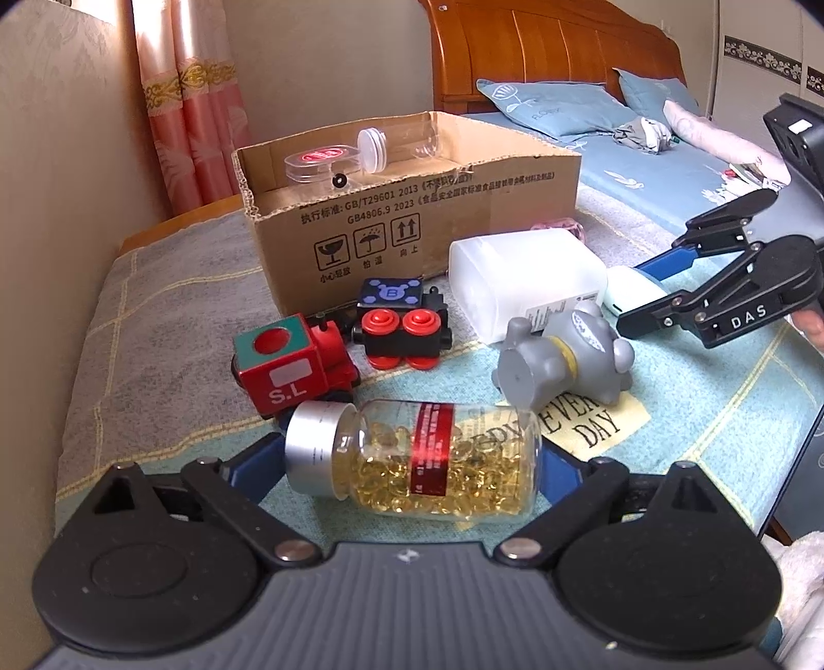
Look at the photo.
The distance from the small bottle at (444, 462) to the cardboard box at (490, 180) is 7 in.
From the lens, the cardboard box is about 9 in away.
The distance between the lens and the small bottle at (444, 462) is 5 in.
